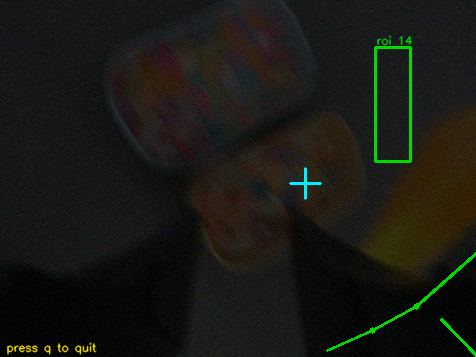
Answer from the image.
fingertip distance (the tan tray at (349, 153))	21 cm.
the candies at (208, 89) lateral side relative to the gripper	Left.
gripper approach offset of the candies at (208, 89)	15 cm.
